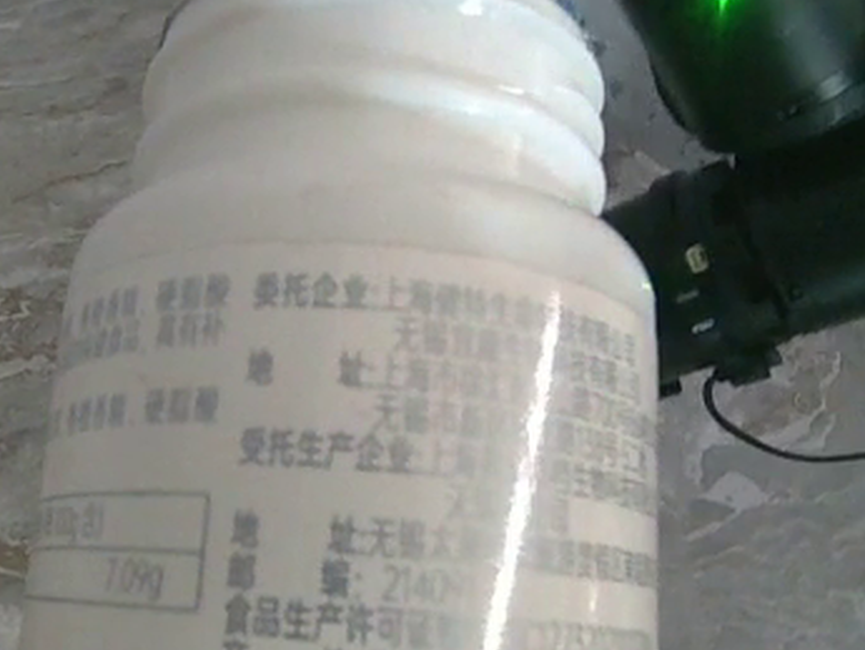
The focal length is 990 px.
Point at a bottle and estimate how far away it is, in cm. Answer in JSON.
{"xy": [359, 380], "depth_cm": 5.5}
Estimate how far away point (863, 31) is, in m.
0.22
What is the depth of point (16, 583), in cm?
32.5
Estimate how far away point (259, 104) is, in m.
0.06
